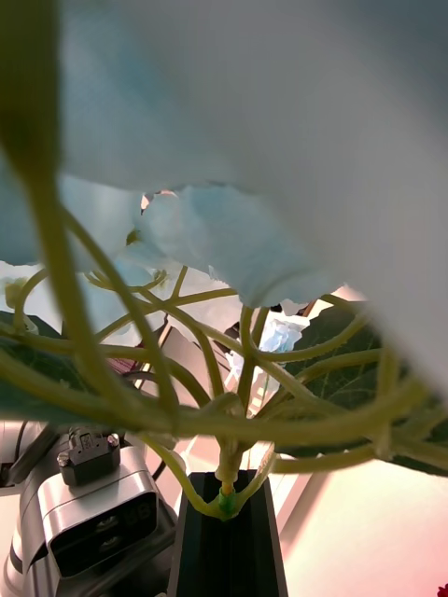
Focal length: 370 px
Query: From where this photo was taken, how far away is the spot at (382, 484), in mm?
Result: Around 468 millimeters
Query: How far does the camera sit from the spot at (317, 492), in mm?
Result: Around 555 millimeters
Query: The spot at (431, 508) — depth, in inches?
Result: Around 15.7 inches
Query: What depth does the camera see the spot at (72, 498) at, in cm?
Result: Around 13.6 centimeters
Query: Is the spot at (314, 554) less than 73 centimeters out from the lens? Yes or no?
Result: Yes
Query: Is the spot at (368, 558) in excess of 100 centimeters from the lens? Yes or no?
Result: No
